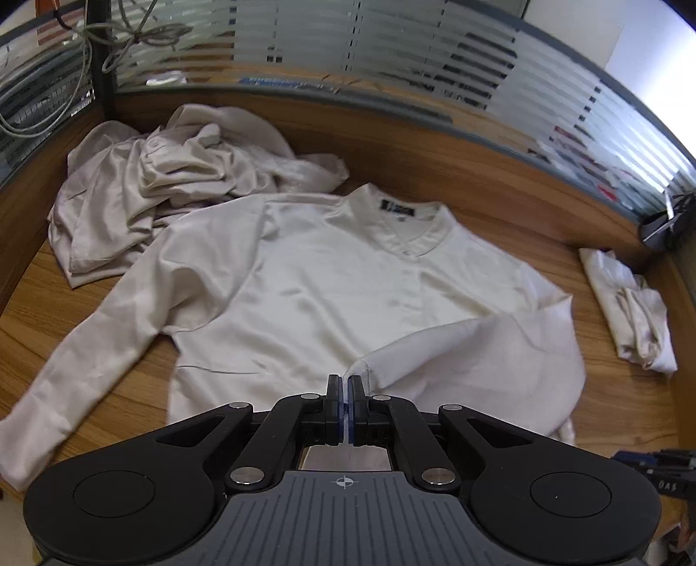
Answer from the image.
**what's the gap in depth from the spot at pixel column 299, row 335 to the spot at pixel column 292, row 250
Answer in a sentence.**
It's 65 mm farther away.

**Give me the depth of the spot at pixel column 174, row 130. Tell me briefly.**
389 mm, roughly.

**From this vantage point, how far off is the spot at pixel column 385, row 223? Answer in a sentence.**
Its depth is about 441 mm.

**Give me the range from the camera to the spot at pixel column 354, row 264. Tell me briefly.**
About 422 mm from the camera.

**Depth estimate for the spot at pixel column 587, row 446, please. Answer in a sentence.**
That's 328 mm.

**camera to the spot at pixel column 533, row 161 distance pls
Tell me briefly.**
Close to 444 mm.

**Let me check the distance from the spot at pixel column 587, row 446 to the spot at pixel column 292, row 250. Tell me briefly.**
Looks like 494 mm.

